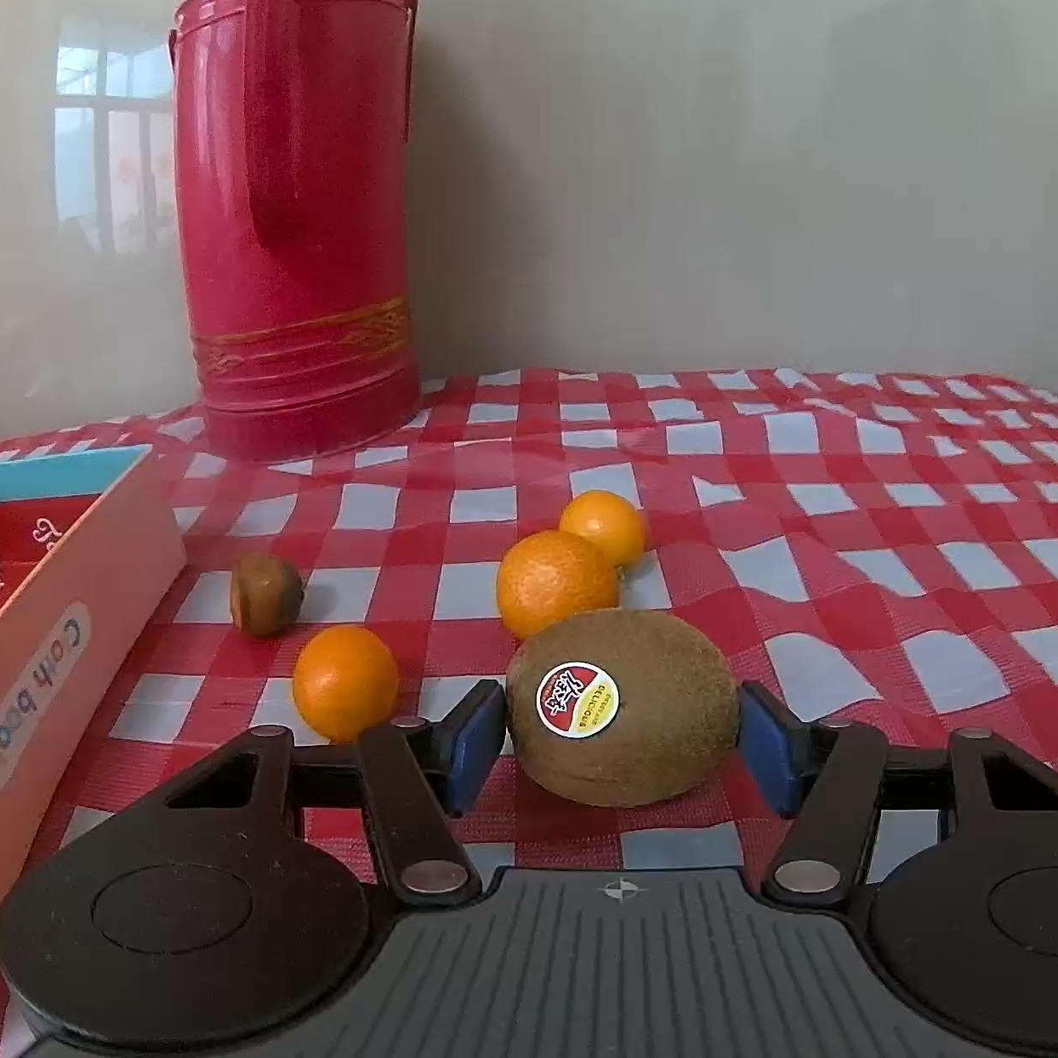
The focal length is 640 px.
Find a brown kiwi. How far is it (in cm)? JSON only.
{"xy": [671, 733], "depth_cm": 12.6}
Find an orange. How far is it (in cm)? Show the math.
Position in the image: (553, 576)
Endpoints: (497, 597), (607, 558)
Span in the image = sqrt((607 - 497)^2 + (597 - 558)^2) = 117 px
Physical span: about 3.6 cm
Distance from the camera = focal length * physical span / span in the image = 640 * 3.6 / 117 = 19.7 cm
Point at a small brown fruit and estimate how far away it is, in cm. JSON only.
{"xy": [264, 583], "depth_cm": 19.0}
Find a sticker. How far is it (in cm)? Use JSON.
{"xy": [577, 695], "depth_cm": 12.9}
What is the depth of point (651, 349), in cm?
47.0
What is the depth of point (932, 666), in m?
0.196
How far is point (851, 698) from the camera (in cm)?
17.6
